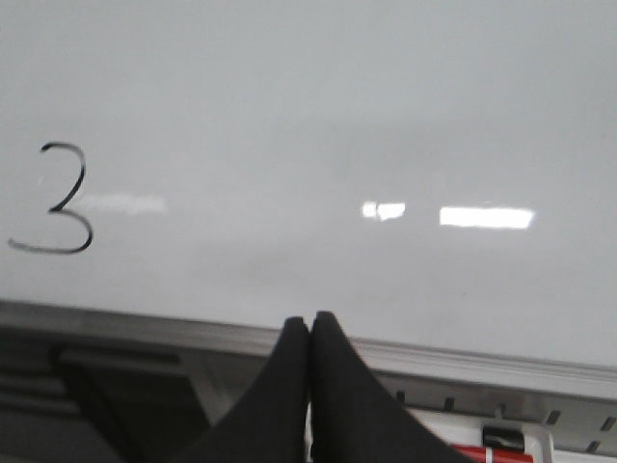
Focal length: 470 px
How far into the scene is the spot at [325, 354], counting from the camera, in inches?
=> Around 3.7 inches
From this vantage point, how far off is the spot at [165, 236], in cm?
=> Around 32.5 centimeters
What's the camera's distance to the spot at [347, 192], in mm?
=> Around 296 millimeters
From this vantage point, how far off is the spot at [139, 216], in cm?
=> Around 32.7 centimeters
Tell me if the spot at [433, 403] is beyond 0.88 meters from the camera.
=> No
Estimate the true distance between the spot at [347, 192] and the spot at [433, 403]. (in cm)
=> Around 21.9 centimeters
